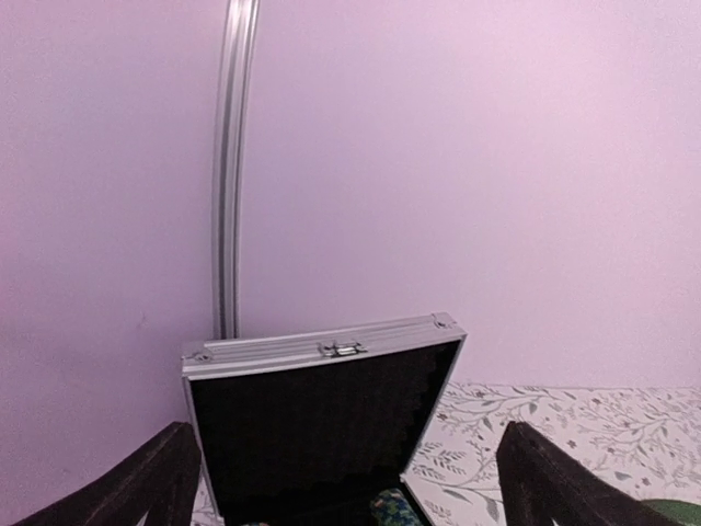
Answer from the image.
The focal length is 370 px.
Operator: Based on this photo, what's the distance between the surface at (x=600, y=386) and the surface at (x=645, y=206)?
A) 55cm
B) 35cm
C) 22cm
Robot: B
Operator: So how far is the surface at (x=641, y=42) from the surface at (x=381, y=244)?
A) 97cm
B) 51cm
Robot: B
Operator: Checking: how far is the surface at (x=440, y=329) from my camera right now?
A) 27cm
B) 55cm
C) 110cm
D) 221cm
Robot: A
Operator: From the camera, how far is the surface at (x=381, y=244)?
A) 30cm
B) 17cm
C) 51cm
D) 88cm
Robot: C
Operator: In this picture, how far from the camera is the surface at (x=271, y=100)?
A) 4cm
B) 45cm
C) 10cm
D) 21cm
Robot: B
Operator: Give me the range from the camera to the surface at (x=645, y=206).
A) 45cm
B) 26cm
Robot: A
